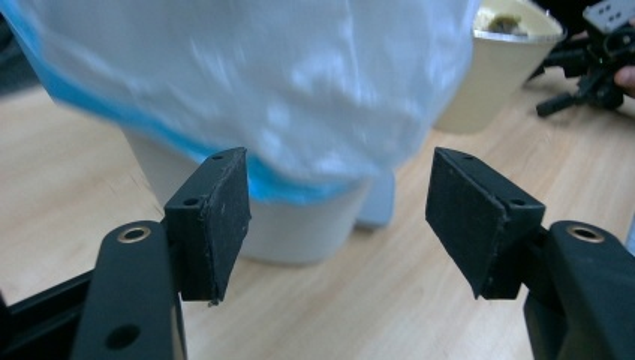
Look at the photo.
(1) depth of the liner bag at 255,83
Measure in meters. Just the number.
Solution: 0.123
(2) Estimate the distance that separates the point at 222,279 and the liner bag at 255,83. Measure in meters. Just the number.
Solution: 0.074
(3) Depth to the point at 77,26, please. Measure in meters. Just the number.
Solution: 0.121
(4) The point at 65,315 is it farther from camera than the point at 309,182?
Solution: No
(5) In this picture, how far from the camera is the point at 617,140 in meters? Just the number.
Solution: 0.447
(6) Distance, the point at 617,140 to the point at 424,125 in meters? Just the number.
Solution: 0.484
(7) Can you tell how much farther the camera is from the point at 143,138 than from the point at 222,279 in meters? Just the number.
Solution: 0.106
(8) Give me the range from the camera to the point at 424,125. Measure in meters. Just the number.
Solution: 0.138
